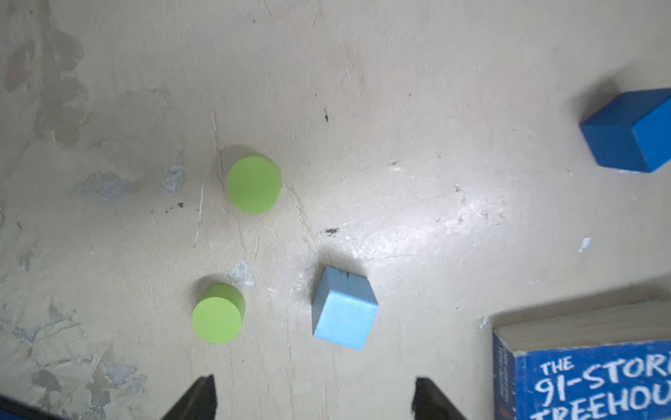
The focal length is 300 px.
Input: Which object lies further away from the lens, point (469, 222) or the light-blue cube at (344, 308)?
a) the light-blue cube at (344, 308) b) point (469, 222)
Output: b
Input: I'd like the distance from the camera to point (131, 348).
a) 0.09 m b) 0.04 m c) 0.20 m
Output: c
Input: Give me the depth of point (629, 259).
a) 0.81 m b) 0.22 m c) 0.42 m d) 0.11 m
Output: b
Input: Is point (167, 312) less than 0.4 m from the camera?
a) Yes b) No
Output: a
